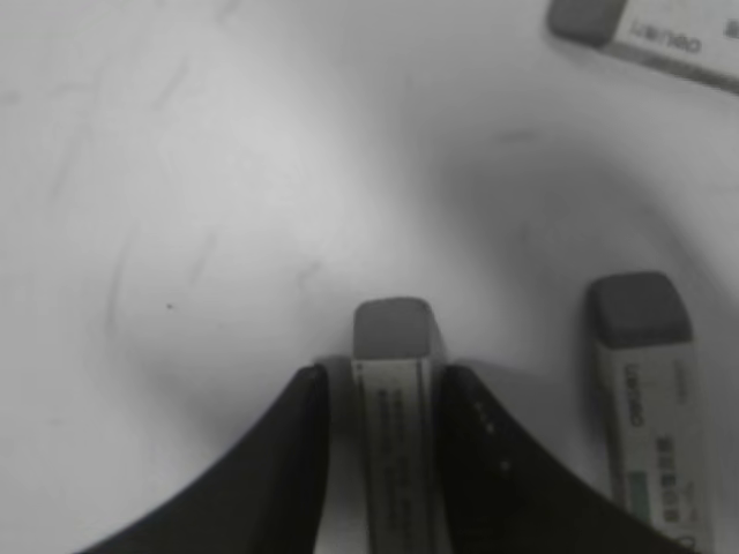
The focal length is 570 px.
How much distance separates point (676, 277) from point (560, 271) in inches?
0.85

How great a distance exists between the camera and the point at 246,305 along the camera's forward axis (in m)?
0.119

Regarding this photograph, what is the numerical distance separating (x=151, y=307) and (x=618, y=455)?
3.90 inches

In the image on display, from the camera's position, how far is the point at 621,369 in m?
0.108

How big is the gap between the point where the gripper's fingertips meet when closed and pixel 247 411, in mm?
28

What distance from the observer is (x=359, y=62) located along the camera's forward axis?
10.9cm

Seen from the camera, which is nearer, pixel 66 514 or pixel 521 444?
pixel 521 444

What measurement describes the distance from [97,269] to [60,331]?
0.017 meters

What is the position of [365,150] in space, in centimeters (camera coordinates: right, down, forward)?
(-0.1, -2.1, 11.1)

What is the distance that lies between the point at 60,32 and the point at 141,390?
0.245 feet

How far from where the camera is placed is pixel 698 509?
0.364 feet

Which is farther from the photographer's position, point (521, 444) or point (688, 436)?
point (688, 436)

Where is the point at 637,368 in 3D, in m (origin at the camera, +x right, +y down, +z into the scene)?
(0.050, 0.021, 0.108)

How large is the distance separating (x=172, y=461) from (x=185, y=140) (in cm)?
6.9

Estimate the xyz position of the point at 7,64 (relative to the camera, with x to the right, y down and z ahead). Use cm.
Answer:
(-7.3, -3.9, 11.5)

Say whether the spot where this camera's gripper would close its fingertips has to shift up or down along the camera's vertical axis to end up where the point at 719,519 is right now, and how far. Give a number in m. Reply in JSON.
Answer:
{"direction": "down", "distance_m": 0.021}

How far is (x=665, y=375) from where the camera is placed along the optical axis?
0.352 feet

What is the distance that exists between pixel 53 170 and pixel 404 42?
0.248 ft

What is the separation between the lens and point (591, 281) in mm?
112

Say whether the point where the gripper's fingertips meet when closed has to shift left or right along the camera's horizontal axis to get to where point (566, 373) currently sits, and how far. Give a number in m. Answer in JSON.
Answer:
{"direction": "right", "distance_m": 0.037}

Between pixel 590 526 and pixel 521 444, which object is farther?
pixel 521 444

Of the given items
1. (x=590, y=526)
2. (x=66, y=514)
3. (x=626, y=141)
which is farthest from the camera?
(x=66, y=514)

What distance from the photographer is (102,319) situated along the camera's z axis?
0.122 metres

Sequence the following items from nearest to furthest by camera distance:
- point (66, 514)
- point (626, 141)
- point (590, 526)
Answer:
point (590, 526) → point (626, 141) → point (66, 514)

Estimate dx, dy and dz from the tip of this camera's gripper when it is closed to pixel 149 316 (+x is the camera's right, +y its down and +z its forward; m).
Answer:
(-0.049, -0.019, 0.000)

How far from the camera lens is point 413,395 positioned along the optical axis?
0.355 feet

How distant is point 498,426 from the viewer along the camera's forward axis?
3.59 inches
